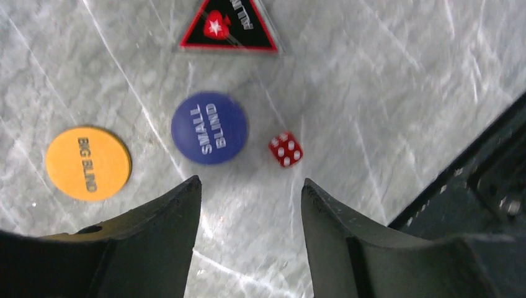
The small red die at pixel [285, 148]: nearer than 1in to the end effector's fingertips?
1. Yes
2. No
2.
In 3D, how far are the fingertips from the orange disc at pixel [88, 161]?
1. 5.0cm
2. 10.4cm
2.
